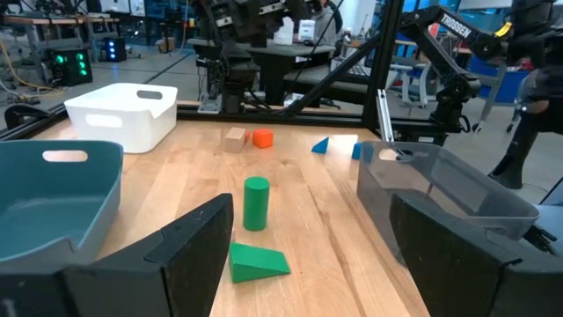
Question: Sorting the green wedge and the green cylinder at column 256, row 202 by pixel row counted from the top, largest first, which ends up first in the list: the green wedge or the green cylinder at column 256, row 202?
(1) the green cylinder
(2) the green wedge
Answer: 2

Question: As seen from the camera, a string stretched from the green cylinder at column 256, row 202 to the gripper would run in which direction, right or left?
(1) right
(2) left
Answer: 1

